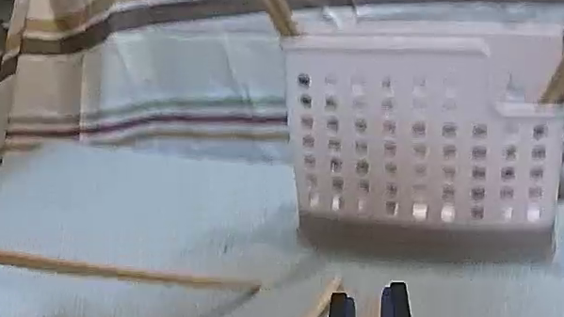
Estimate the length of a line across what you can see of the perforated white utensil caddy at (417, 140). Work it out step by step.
True size: about 17.9 cm
Opposite edges: (291, 140), (562, 140)
Apparent size = 562 - 291 = 271 px
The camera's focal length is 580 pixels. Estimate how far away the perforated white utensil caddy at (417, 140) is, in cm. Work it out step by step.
Depth = focal length * true size / apparent size = 580 * 17.9 / 271 = 38.3 cm
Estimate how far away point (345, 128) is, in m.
0.372
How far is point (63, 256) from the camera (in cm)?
39.7
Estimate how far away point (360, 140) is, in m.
0.373
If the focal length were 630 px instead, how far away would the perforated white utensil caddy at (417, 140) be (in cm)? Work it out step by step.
Depth = focal length * true size / apparent size = 630 * 17.9 / 271 = 41.6 cm
